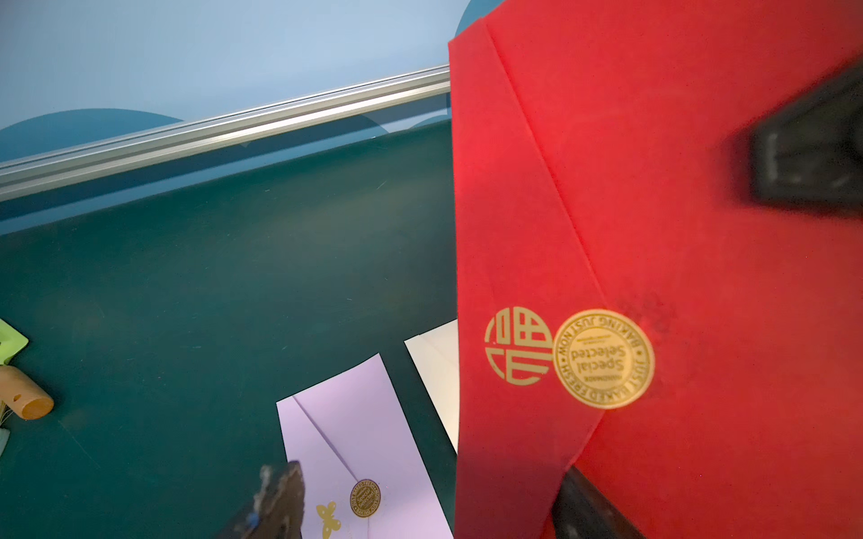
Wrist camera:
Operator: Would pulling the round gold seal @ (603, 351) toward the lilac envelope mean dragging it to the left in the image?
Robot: yes
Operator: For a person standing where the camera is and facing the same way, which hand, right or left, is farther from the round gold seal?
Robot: left
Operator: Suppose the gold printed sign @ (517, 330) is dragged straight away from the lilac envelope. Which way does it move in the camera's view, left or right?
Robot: right
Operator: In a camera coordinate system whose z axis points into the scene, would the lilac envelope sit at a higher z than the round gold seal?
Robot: yes
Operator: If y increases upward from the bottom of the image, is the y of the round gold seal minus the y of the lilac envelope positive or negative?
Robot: positive
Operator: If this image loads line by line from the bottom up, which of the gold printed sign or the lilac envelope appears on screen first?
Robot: the lilac envelope
